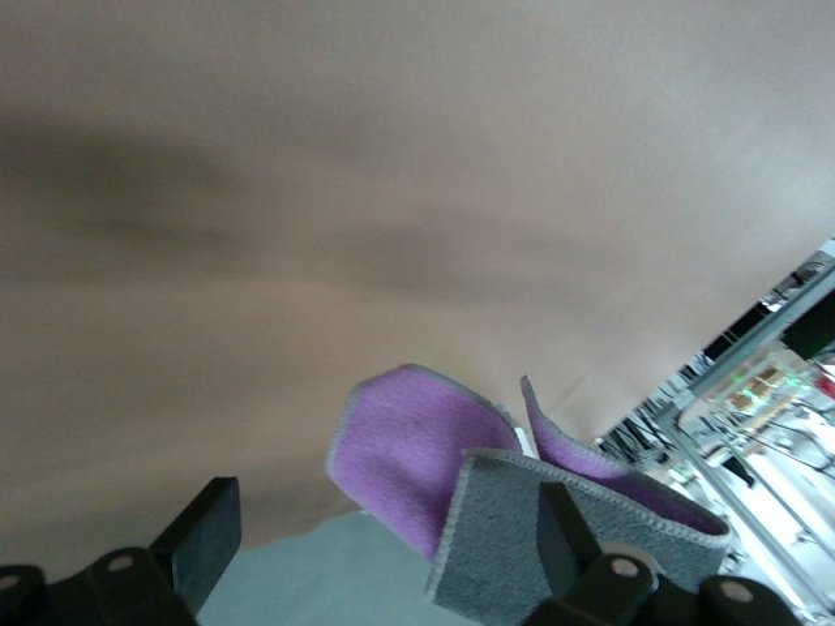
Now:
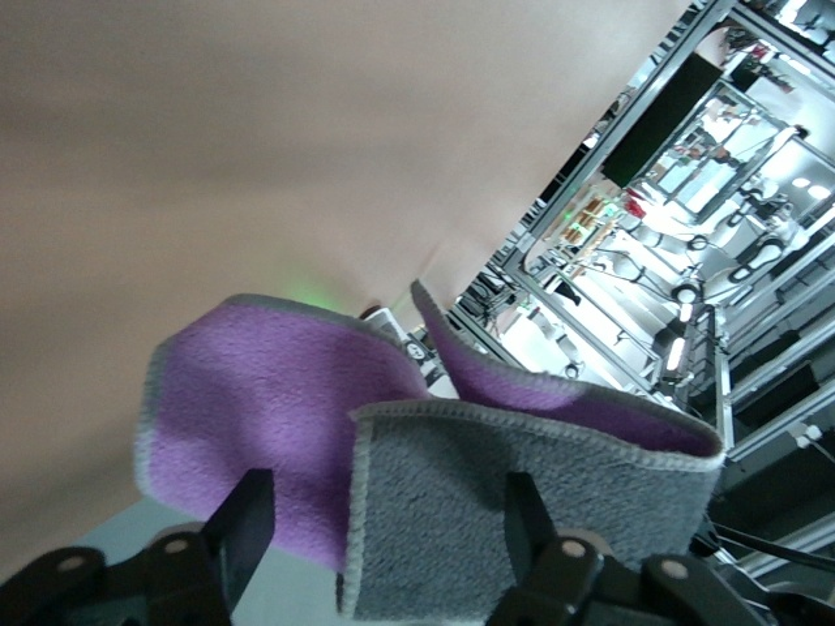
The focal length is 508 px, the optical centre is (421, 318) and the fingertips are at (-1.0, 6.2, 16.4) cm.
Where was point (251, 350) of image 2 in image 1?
[409, 399]
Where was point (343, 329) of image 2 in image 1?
[471, 400]
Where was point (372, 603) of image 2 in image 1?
[450, 585]
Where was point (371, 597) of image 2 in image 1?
[449, 580]
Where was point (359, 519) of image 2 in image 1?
[453, 520]
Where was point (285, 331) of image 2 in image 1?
[433, 392]
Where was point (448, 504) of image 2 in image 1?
[515, 528]
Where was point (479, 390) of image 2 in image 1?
[551, 454]
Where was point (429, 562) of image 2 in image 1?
[494, 566]
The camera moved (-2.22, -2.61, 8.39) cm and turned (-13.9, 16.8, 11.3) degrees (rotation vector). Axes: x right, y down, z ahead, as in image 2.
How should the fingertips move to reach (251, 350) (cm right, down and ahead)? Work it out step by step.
Same point in image 1: (409, 399)
Lens distortion: small
With the camera's turn undone = (409, 399) rotated by (13.9, -16.8, -11.3) degrees = (260, 292)
Disparity in y = 292 - 350 = -58 px
Pixels from centre = 292 - 318 = -26 px
Depth = (focal length × move down - pixels from centre × move ahead) / disparity = (508 × (-2.61) - (-26) × 8.39) / (-58) = (-1325.88 - (-218.14)) / (-58) = -1107.74 / (-58) = 19.1 cm
Right of the camera = (x - centre x) × depth / focal length = (251 - 421) × 19.1 / 508 = -6.4 cm
Down from the camera = (y - centre y) × depth / focal length = (350 - 318) × 19.1 / 508 = 1.2 cm
From the fingertips = (right, down, depth) - fingertips = (-6.4, 1.2, 19.1) - (-1.0, 6.2, 16.4) = (-5.4, -5.0, 2.7) cm
Is that point where the fingertips would close? no
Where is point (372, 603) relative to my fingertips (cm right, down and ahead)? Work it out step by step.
Same point in image 1: (450, 585)
Lens distortion: small
With the camera's turn undone = (450, 585) rotated by (13.9, -16.8, -11.3) degrees = (340, 450)
Disparity in y = 450 - 603 = -153 px
Pixels from centre = 450 - 318 = 132 px
Depth = (focal length × move down - pixels from centre × move ahead) / disparity = (508 × (-2.61) - 132 × 8.39) / (-153) = (-1325.88 - 1107.48) / (-153) = -2433.36 / (-153) = 15.9 cm
Right of the camera = (x - centre x) × depth / focal length = (372 - 421) × 15.9 / 508 = -1.5 cm
Down from the camera = (y - centre y) × depth / focal length = (603 - 318) × 15.9 / 508 = 8.9 cm
From the fingertips = (right, down, depth) - fingertips = (-1.5, 8.9, 15.9) - (-1.0, 6.2, 16.4) = (-0.5, 2.7, -0.5) cm
Is that point where the fingertips would close? no
